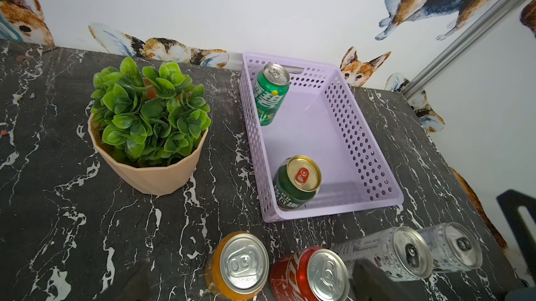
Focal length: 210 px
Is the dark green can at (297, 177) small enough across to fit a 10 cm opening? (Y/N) Y
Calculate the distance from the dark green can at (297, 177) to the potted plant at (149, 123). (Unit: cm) 19.9
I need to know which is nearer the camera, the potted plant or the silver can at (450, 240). potted plant
